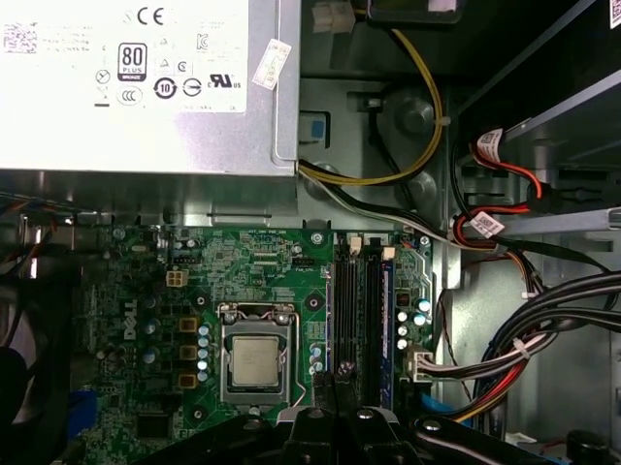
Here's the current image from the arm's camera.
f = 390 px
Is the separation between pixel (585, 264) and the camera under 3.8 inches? no
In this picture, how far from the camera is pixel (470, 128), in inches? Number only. 9.8
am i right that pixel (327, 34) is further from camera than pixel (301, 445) yes
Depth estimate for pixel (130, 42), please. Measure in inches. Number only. 4.6
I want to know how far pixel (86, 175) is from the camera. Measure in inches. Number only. 5.0
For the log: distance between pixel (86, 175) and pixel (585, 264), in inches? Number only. 9.9
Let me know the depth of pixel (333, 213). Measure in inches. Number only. 10.5
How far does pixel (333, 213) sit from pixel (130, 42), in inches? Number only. 6.8
